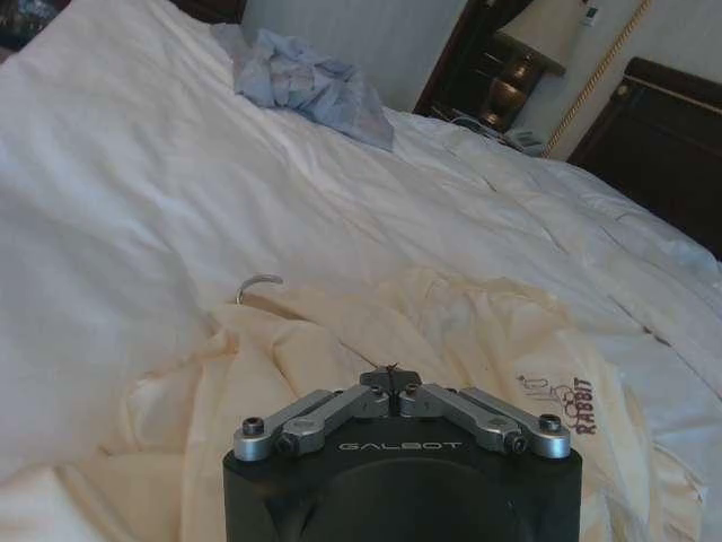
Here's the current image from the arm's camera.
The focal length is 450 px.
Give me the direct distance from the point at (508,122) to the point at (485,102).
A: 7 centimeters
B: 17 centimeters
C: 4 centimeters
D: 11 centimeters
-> B: 17 centimeters
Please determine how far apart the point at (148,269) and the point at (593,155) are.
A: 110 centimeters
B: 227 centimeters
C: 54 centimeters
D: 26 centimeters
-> B: 227 centimeters
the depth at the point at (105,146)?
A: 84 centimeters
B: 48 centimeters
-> B: 48 centimeters
